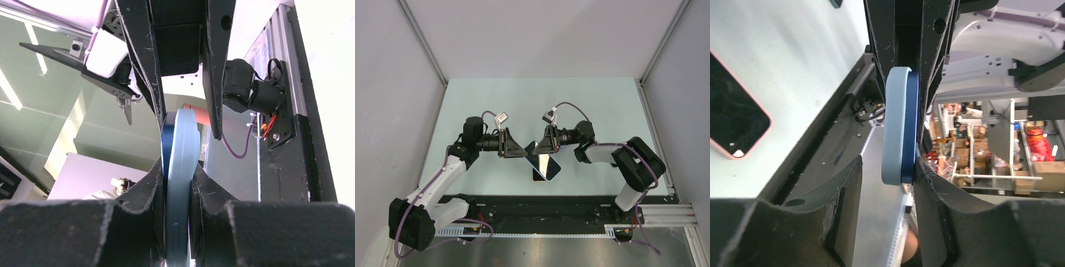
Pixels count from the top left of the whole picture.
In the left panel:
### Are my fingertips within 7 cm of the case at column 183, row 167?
yes

